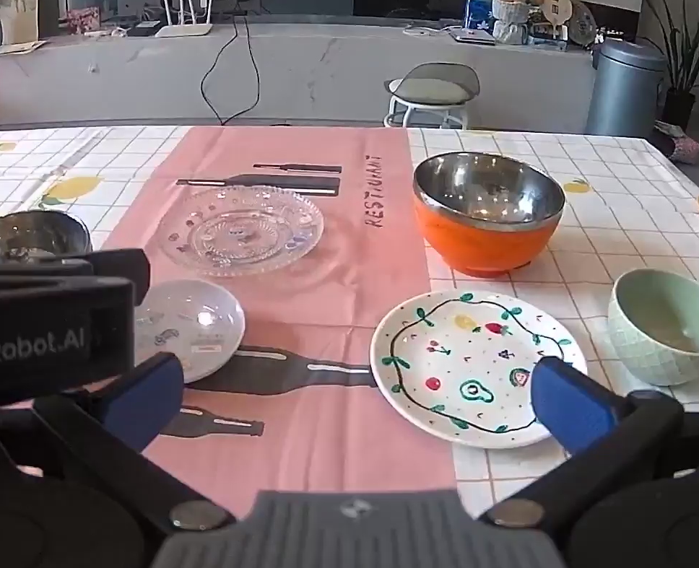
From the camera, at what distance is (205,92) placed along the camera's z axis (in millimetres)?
1774

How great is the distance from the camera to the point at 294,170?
59.1 centimetres

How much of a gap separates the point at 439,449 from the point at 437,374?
5.7cm

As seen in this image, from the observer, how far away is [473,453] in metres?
0.303

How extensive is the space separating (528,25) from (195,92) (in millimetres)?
1236

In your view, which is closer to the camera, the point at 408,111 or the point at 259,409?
the point at 259,409

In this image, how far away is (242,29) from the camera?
5.613ft

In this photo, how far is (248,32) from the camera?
1689 millimetres

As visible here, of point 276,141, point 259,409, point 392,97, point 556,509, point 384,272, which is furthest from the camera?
point 392,97

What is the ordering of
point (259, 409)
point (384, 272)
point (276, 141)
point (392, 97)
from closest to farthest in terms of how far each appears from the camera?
point (259, 409), point (384, 272), point (276, 141), point (392, 97)

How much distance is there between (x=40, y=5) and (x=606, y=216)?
7.406ft

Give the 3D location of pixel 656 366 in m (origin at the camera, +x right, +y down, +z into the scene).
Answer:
(0.199, 0.058, 0.310)

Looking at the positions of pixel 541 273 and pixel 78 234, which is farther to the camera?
pixel 541 273

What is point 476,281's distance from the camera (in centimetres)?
43.9

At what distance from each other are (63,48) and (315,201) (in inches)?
66.82

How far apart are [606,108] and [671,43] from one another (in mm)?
437

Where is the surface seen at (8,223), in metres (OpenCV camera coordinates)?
(-0.265, -0.041, 0.359)

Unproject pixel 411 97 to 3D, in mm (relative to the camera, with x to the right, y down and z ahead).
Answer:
(179, -537, 1501)

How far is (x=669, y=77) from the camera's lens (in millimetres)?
1765

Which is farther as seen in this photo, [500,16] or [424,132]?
[500,16]

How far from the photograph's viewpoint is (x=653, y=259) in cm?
47.0

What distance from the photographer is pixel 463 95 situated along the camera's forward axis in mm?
1504

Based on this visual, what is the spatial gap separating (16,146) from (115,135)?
0.157 meters
